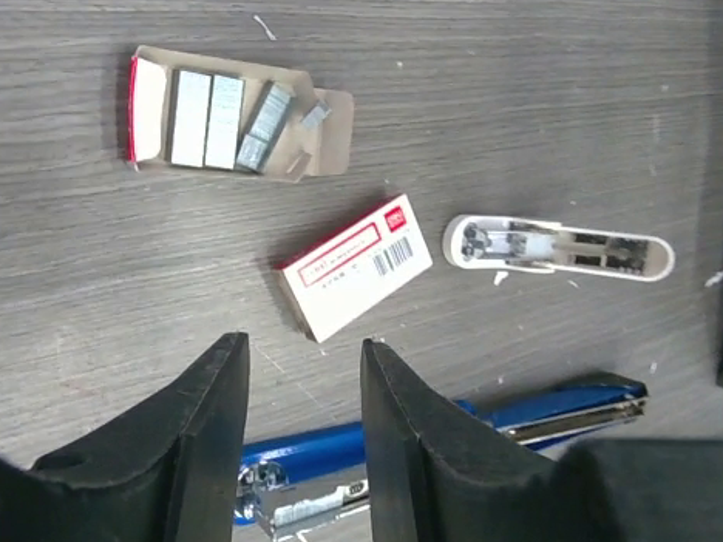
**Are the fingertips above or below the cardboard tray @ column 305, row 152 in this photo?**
below

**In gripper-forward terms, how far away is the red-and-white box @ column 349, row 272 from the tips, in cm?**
8.8 cm

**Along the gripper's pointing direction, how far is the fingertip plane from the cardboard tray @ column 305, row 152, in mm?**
114 mm

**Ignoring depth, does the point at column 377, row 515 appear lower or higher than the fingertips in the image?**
lower

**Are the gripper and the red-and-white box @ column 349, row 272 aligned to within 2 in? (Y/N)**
N

